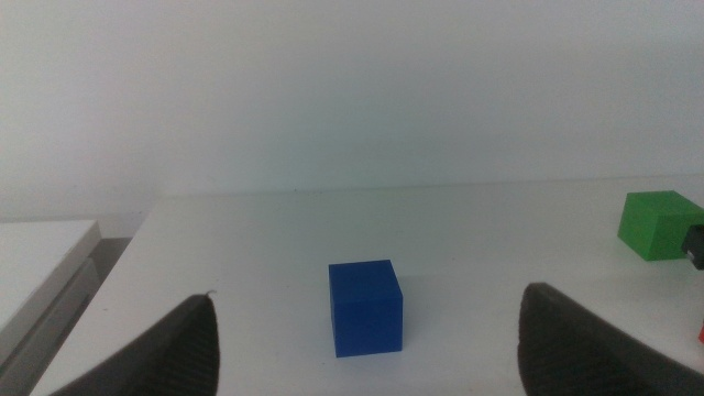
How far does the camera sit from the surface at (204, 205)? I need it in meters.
0.615
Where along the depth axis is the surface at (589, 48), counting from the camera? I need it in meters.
0.581
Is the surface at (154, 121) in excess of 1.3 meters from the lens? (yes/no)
no
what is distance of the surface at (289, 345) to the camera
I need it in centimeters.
38.8
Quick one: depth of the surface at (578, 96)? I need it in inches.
23.8
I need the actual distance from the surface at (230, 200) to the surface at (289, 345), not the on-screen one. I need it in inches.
11.1
